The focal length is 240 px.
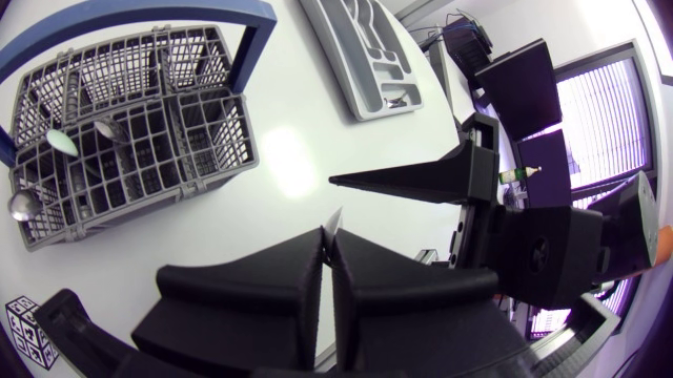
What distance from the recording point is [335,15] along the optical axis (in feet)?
1.515

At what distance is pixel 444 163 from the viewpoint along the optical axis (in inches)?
4.45

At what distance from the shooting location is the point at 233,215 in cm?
27.5

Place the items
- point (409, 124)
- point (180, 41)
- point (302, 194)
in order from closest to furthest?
point (180, 41) < point (302, 194) < point (409, 124)

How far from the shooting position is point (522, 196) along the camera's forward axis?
1.439 meters

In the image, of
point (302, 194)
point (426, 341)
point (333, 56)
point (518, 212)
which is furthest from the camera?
point (333, 56)

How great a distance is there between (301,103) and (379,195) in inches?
8.67

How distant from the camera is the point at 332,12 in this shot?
1.520ft

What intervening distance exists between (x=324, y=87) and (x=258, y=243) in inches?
11.42

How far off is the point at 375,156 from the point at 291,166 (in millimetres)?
190

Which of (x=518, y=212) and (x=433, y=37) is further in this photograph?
(x=433, y=37)

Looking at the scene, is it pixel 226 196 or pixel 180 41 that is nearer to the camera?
pixel 180 41

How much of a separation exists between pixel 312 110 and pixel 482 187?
0.321 metres

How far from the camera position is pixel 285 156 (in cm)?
33.8

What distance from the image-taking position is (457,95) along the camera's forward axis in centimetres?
94.0

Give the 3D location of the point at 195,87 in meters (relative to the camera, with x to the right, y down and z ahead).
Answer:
(-0.104, -0.066, 0.160)

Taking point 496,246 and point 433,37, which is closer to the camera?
point 496,246

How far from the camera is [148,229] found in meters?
0.207

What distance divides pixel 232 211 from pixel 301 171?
0.118 m

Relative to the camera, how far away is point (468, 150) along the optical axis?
0.360 ft

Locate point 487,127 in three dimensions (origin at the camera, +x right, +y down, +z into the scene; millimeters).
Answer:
(102, -28, 125)

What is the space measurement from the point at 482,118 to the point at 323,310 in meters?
0.326

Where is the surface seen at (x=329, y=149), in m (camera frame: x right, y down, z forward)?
(0.005, -0.036, 0.391)
